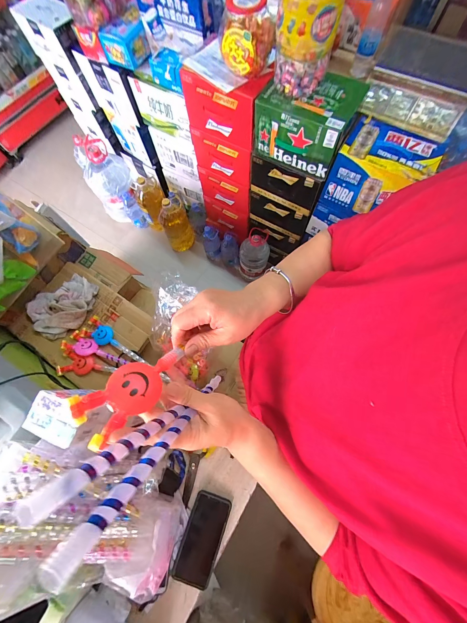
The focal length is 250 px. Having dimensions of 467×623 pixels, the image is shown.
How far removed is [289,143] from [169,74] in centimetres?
59.5

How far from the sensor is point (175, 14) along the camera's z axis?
34.55 inches

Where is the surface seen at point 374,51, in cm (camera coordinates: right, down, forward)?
(50.4, -92.7, 89.1)

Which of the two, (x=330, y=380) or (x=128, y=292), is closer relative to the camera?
(x=330, y=380)

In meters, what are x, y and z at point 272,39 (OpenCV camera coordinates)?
(0.118, -0.819, 0.751)

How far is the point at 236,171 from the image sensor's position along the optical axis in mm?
1023

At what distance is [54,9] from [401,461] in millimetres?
1953

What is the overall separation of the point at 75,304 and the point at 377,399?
0.76m

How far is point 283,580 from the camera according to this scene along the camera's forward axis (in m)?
0.99

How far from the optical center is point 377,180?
0.75 m

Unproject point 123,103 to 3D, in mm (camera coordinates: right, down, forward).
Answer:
(-518, -979, 1177)

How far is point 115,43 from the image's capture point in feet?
3.17

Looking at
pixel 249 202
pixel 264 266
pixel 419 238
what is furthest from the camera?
pixel 264 266

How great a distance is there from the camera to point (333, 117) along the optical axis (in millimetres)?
692

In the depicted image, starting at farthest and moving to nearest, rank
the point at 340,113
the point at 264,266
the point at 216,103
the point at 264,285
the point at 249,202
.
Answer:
1. the point at 264,266
2. the point at 249,202
3. the point at 216,103
4. the point at 340,113
5. the point at 264,285

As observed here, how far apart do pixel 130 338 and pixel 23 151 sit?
7.900 ft

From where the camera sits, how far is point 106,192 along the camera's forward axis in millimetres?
1497

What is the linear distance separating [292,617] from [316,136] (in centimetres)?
166.4

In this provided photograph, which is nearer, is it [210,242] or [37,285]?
[37,285]

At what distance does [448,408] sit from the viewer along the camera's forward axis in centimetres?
16.4

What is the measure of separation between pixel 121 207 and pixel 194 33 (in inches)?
37.83

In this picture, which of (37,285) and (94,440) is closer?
(94,440)

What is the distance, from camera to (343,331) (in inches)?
9.70
